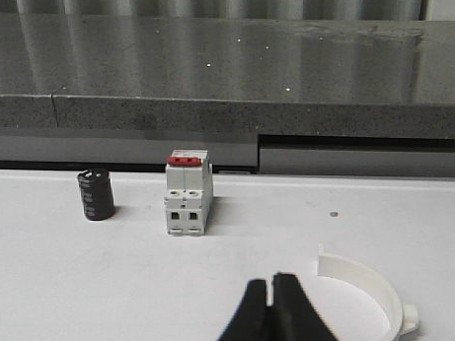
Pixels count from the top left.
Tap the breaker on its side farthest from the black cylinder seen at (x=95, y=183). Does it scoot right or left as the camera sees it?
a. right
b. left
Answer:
b
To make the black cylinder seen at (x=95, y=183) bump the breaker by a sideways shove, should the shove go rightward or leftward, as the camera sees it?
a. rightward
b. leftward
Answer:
a
